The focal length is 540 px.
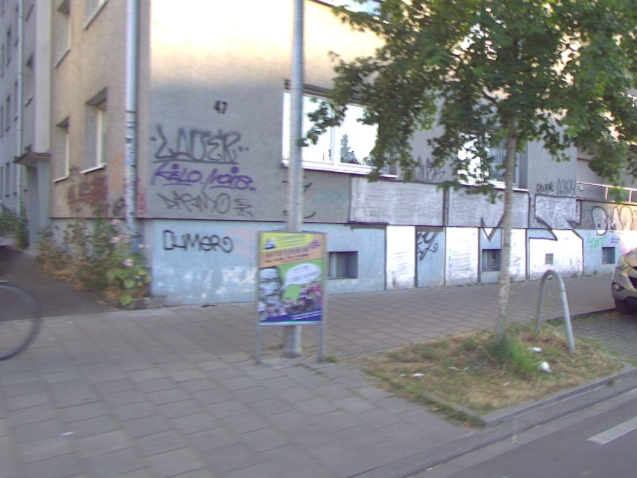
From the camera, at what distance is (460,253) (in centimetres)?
1120

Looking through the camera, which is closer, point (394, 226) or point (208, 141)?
point (208, 141)

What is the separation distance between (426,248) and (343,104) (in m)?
5.31

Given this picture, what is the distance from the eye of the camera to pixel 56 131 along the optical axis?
14106 millimetres

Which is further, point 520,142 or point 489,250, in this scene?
point 489,250

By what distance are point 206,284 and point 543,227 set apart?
863 cm

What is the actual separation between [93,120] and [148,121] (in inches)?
172

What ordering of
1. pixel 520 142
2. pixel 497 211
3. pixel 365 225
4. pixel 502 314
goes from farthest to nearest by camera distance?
pixel 497 211, pixel 365 225, pixel 502 314, pixel 520 142

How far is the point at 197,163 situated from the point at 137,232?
1.30 metres

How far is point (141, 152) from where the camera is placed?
7.84m

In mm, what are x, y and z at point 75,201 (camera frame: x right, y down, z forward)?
(-5007, -744, 11827)

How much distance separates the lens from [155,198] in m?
7.66

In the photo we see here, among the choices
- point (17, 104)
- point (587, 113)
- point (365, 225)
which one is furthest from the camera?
point (17, 104)

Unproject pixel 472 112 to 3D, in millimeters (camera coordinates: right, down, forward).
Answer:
(1561, -1227, 5293)

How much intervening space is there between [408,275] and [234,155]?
4.15m

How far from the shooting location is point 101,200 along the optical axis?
9.91m

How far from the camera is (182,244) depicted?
7938mm

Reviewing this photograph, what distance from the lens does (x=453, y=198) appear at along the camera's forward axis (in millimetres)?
10906

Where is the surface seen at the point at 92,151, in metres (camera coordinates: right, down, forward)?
(-4.45, -1.68, 11.27)

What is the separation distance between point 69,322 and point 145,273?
4.23 ft

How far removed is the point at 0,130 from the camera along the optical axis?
27401 mm

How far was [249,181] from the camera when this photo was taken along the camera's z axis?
8408mm

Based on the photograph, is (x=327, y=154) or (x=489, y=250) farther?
(x=489, y=250)
